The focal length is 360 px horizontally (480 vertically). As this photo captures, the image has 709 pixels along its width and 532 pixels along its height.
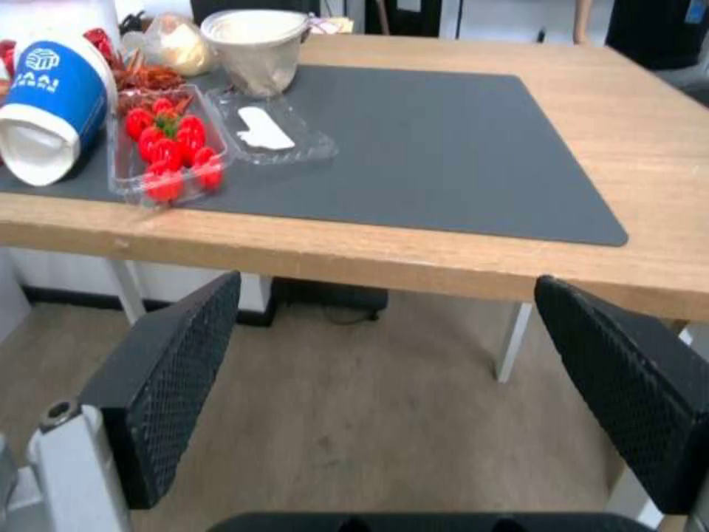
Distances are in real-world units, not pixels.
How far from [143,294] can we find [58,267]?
0.982ft

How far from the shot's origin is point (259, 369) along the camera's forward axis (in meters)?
1.128

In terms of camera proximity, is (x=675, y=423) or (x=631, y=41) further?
(x=631, y=41)

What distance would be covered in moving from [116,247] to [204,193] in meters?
0.078

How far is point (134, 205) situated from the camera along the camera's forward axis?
31.7cm

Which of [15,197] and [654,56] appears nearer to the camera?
[15,197]

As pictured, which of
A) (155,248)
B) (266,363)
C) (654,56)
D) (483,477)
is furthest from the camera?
(654,56)

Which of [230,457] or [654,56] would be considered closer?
[230,457]

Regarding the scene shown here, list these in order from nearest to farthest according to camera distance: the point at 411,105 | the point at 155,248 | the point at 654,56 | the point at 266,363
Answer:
1. the point at 155,248
2. the point at 411,105
3. the point at 266,363
4. the point at 654,56

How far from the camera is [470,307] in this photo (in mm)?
1332

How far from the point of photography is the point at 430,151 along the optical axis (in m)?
0.380

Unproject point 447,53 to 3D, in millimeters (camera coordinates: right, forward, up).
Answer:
(171, 680, 307)

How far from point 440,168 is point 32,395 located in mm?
1311

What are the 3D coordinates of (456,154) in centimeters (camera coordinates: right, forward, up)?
(10.2, 37.3, 8.9)

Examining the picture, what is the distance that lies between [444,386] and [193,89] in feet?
3.039

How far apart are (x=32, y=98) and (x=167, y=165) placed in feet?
0.403

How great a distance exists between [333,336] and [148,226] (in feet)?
3.132

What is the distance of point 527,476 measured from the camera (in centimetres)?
91.5

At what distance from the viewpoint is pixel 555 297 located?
0.109 m

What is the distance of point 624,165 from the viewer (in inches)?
13.70

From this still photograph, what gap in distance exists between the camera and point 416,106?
48.1 cm

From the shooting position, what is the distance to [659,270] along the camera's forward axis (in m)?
0.243

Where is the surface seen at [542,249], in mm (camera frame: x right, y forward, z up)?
(135, 263, 10)
